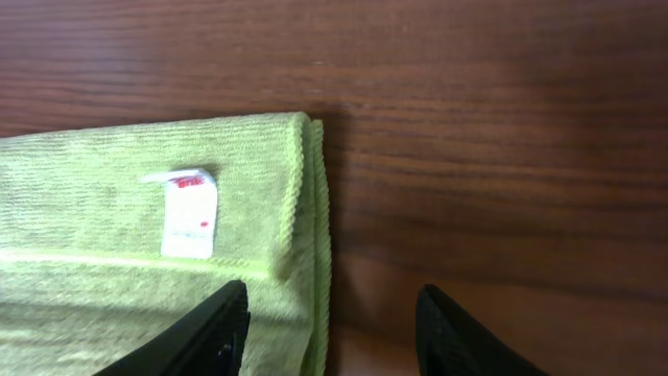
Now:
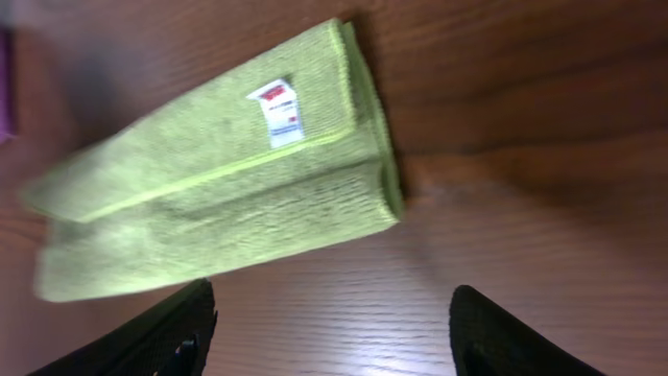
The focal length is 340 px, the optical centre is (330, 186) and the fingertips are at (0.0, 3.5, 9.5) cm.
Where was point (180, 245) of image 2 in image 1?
out of view
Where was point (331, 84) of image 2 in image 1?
[270, 201]
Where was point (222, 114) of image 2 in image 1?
[108, 178]
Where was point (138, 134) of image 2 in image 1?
out of view
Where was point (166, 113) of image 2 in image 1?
[23, 147]
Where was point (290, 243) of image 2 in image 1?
out of view
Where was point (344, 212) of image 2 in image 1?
out of view
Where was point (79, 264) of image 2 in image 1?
out of view
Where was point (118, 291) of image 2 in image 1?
out of view
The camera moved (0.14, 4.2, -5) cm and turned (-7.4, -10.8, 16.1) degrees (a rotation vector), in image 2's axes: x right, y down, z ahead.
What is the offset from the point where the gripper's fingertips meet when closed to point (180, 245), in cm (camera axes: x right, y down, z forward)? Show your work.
Same point in image 1: out of view, so can't triangulate
Depth by eye ≈ 20.9 cm
Right of the camera = (x - centre x) * depth / focal length = (180 - 330) * 20.9 / 340 = -9.2 cm
Down from the camera = (y - centre y) * depth / focal length = (245 - 186) * 20.9 / 340 = 3.6 cm
Offset = (right, down, depth) - fingertips = (-9.2, 3.6, 20.9) - (0.0, 3.5, 9.5) = (-9.2, 0.1, 11.4) cm
If I closed now, would that point be between the fingertips? no
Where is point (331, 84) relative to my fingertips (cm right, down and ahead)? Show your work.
Same point in image 1: (270, 201)
Lens distortion: small
With the camera's turn undone = (270, 201) rotated by (7.4, 10.8, -16.1) degrees = (334, 165)
Parallax in y = 165 - 84 = 81 px
Pixels from centre = 165 - 186 = -21 px
Depth = (focal length * move down - pixels from centre * move ahead) / parallax = (340 * 4.2 - (-21) * (-5)) / 81 = (1428 - 105) / 81 = 1323 / 81 = 16.3 cm
Right of the camera = (x - centre x) * depth / focal length = (331 - 330) * 16.3 / 340 = 0.0 cm
Down from the camera = (y - centre y) * depth / focal length = (84 - 186) * 16.3 / 340 = -4.9 cm
Offset = (right, down, depth) - fingertips = (0.0, -4.9, 16.3) - (0.0, 3.5, 9.5) = (0.0, -8.4, 6.8) cm
If I closed now, would that point be between the fingertips? no
